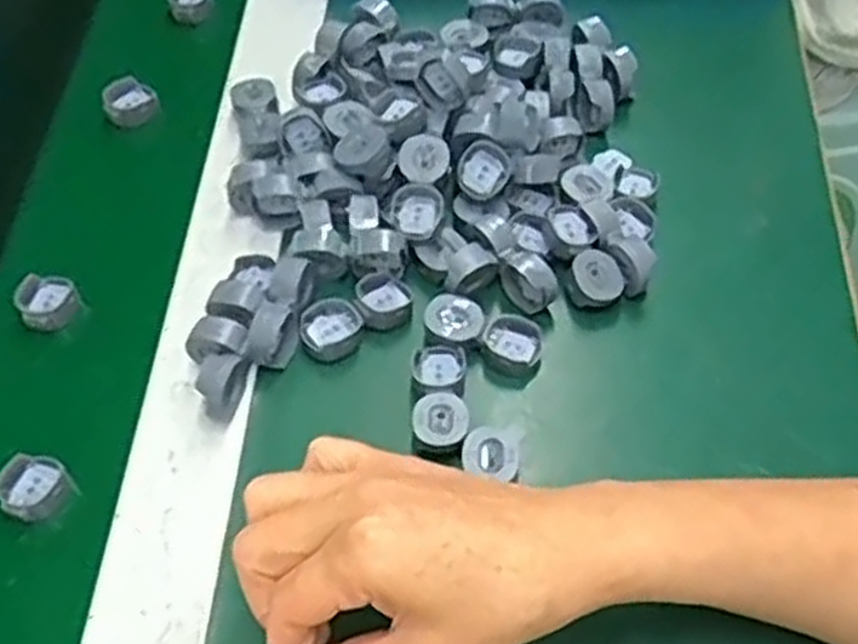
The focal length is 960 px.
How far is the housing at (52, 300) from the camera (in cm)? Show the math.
Endpoints: (12, 306), (84, 306)
Physical size ≈ 3.6 cm
Size in pixels = 84 - 12 = 72 px
Depth = focal length · physical size / size in pixels = 960 · 3.6 / 72 = 48.0 cm
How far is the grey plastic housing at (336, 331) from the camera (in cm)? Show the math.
Endpoints: (332, 297), (332, 364)
Physical size ≈ 3.3 cm
Size in pixels = 364 - 297 = 67 px
Depth = focal length · physical size / size in pixels = 960 · 3.3 / 67 = 47.3 cm
